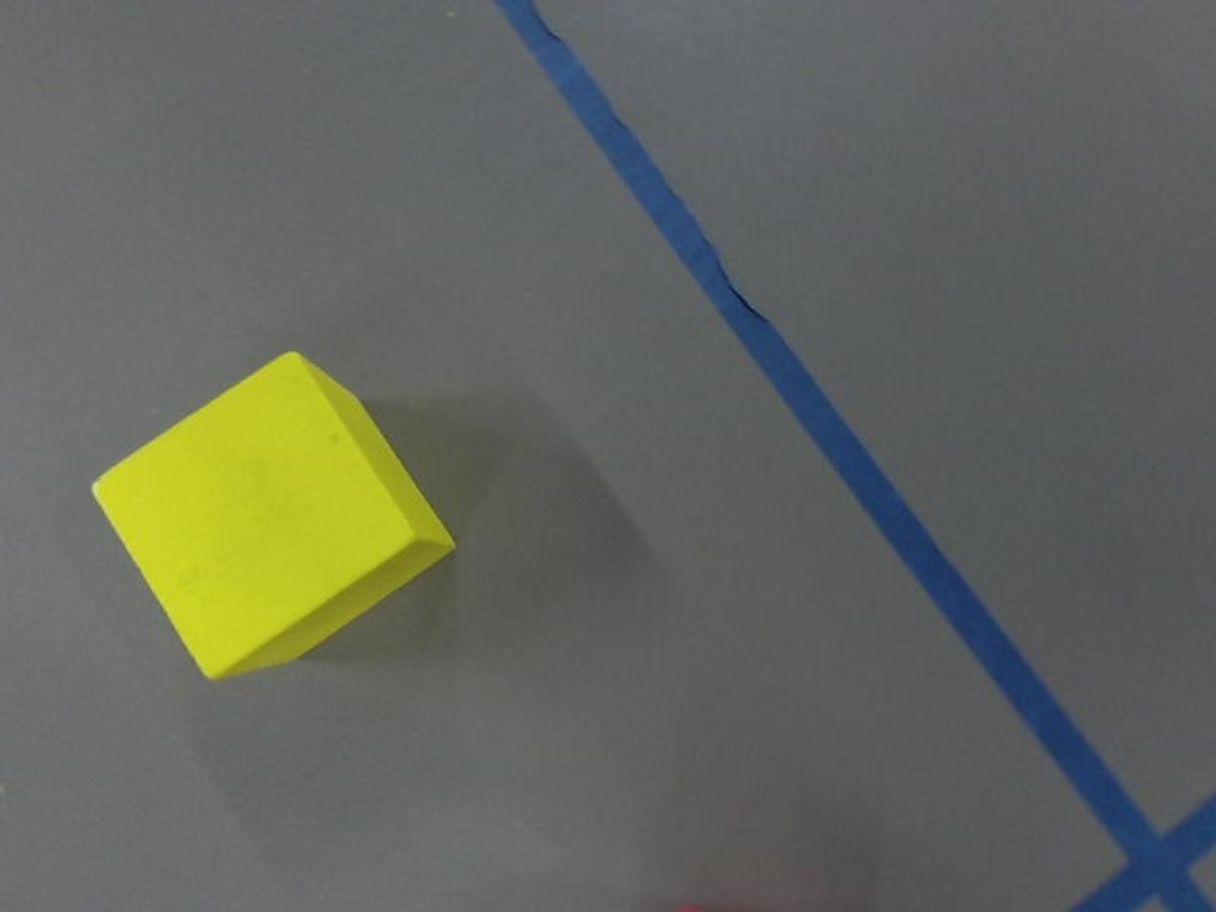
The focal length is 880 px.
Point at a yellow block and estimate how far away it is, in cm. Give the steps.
Position in the image: (268, 517)
Opposite edges: (197, 410), (341, 625)
Span in the image = √((341 − 197)² + (625 − 410)²) = 259 px
Physical span ≈ 6.0 cm
Depth = focal length × physical span / span in the image = 880 × 6.0 / 259 = 20.4 cm
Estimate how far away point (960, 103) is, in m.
0.252
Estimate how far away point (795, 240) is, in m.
0.246
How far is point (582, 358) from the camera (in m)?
0.241
